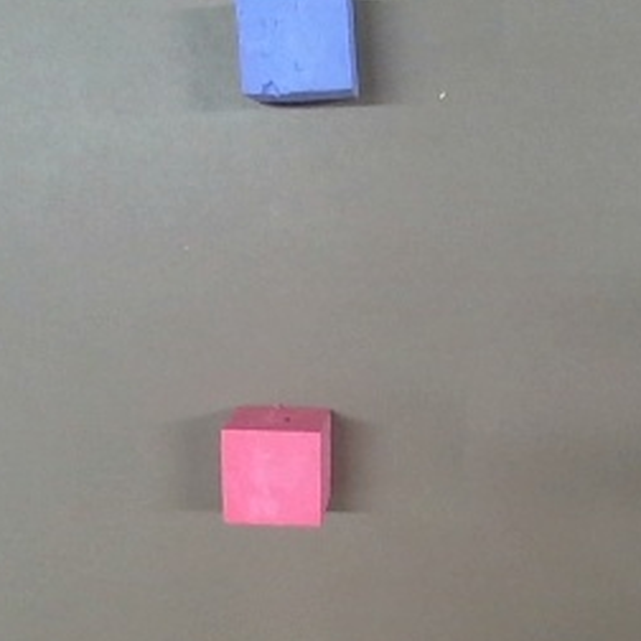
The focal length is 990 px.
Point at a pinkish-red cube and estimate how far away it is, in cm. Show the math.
Position in the image: (273, 446)
Opposite edges: (275, 408), (275, 525)
Size in pixels = 525 - 408 = 117 px
Actual size ≈ 7.2 cm
Distance from the camera = focal length × actual size / size in pixels = 990 × 7.2 / 117 = 60.9 cm
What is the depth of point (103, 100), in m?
0.600
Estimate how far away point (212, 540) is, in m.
0.658
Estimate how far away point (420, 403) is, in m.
0.633
